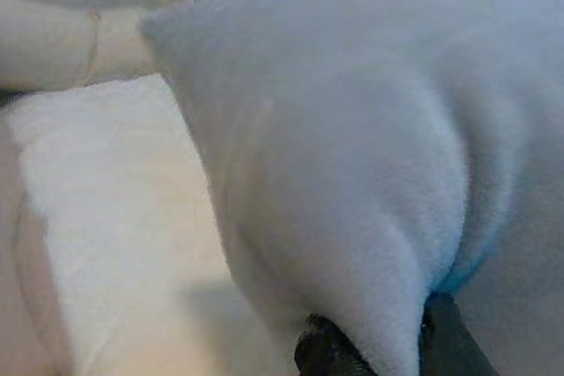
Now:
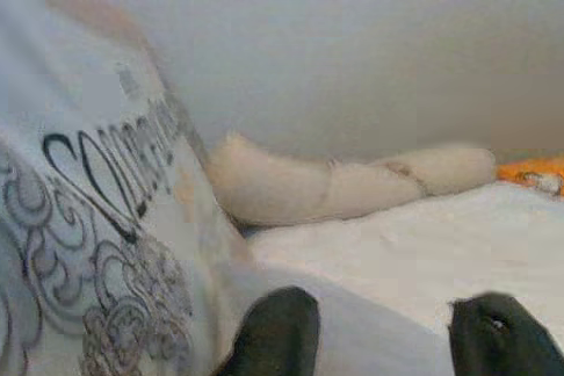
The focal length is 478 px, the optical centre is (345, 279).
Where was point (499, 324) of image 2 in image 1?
on the gripper
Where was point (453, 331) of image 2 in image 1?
on the gripper
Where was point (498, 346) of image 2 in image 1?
on the gripper
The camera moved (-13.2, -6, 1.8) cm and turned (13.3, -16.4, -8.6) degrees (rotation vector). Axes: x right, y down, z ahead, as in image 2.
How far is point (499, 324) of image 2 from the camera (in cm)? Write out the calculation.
In image 1: it moves with the camera, so can't triangulate
Estimated depth ≈ 8.3 cm
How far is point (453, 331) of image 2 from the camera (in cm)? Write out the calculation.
In image 1: it moves with the camera, so can't triangulate
Estimated depth ≈ 9.7 cm
